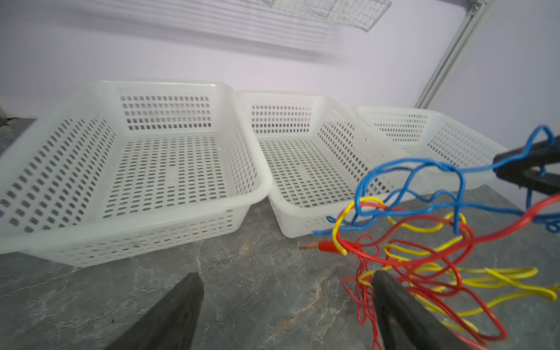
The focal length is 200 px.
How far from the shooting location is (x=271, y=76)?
0.544m

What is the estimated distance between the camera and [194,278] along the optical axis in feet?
0.290

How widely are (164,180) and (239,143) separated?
14.8cm

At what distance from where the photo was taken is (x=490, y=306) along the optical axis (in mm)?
287

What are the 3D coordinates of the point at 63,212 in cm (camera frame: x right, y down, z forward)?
(-26.3, 4.5, 23.5)

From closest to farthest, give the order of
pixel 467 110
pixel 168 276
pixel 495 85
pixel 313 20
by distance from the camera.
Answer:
pixel 168 276, pixel 313 20, pixel 495 85, pixel 467 110

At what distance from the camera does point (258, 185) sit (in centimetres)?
24.0

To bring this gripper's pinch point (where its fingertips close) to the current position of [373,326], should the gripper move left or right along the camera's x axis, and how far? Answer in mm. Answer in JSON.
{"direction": "right", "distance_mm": 111}

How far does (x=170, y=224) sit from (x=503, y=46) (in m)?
0.896

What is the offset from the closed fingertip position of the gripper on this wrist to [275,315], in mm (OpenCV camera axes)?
(-9, 107, 138)

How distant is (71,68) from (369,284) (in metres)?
0.663

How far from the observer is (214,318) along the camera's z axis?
22.0cm

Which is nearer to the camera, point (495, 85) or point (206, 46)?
point (206, 46)

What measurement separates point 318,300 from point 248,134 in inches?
9.27

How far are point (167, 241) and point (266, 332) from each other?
152mm

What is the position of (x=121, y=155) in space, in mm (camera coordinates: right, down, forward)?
(-306, -30, 371)

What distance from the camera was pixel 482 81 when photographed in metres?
0.601

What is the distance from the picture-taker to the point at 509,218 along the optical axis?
1.476 ft

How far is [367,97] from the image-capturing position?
2.236 ft

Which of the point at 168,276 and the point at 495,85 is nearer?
the point at 168,276

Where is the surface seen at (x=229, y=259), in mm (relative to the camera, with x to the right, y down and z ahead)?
(-74, 112, 270)

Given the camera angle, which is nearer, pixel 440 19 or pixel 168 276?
pixel 168 276

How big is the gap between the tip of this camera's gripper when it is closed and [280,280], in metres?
0.188

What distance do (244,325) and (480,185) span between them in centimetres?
60.9

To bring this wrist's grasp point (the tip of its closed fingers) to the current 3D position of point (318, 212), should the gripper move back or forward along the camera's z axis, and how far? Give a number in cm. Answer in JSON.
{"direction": "forward", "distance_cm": 12.5}

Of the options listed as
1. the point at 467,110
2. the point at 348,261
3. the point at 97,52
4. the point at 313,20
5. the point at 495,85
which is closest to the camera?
the point at 348,261

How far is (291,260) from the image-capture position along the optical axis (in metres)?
0.284
